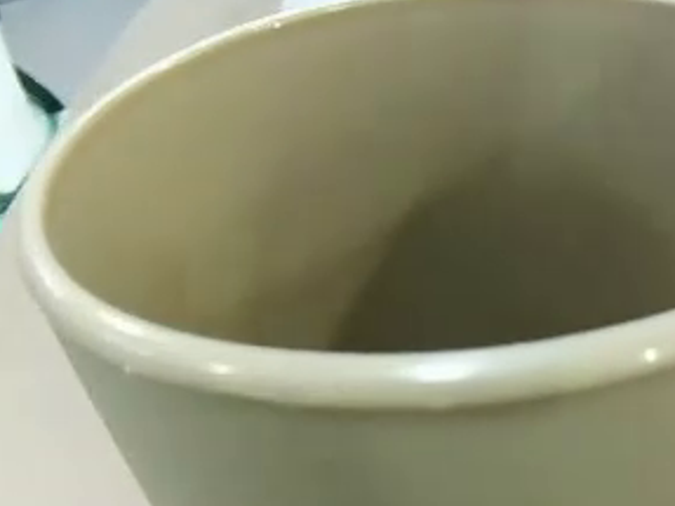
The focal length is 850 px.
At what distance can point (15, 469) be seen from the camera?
36.6 cm

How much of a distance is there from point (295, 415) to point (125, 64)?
2.223 ft

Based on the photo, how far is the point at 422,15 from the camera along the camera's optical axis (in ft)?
0.392

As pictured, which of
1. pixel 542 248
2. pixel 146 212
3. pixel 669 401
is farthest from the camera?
pixel 542 248

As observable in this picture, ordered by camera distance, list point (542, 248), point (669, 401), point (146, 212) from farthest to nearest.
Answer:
1. point (542, 248)
2. point (146, 212)
3. point (669, 401)

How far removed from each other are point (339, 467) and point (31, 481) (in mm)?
337

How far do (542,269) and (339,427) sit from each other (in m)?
0.079

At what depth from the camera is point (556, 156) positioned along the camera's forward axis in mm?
123

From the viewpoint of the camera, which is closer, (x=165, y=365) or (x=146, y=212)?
(x=165, y=365)

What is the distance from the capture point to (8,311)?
18.06 inches

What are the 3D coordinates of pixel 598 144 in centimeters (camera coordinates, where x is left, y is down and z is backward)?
(-3.7, -1.6, -11.9)

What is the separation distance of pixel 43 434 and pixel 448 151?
0.313m

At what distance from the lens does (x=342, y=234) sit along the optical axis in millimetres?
131

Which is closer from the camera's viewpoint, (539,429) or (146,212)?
(539,429)

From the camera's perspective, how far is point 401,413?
0.195 ft

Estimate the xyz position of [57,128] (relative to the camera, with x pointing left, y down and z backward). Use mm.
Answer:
(318, -143, -931)

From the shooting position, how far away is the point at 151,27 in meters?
0.755

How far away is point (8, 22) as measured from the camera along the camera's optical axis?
143.10 inches

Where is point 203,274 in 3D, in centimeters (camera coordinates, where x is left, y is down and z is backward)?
(1.9, 0.3, -11.9)

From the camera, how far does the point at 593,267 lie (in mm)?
128

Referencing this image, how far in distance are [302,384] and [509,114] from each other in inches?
2.92
